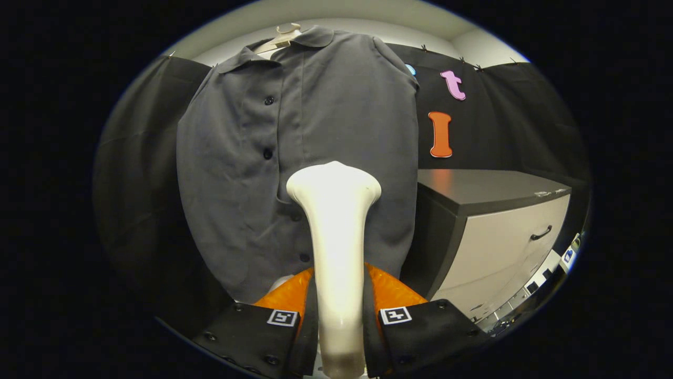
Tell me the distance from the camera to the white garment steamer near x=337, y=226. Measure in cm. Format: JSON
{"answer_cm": 12.5}
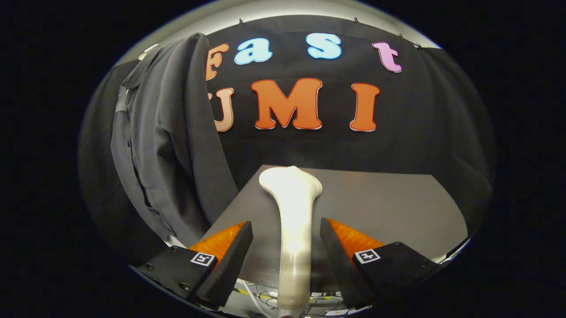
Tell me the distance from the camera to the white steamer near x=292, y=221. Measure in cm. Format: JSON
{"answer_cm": 17.8}
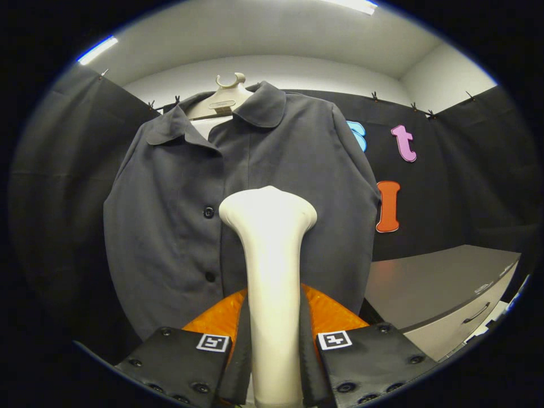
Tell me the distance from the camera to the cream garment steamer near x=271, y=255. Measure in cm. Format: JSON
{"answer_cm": 12.3}
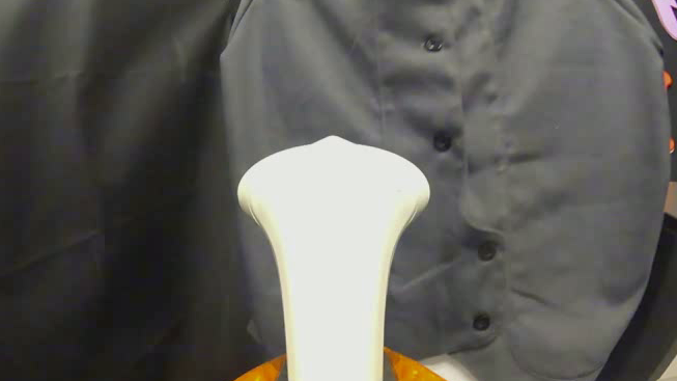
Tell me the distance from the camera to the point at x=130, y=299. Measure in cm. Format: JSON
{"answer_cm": 69.9}
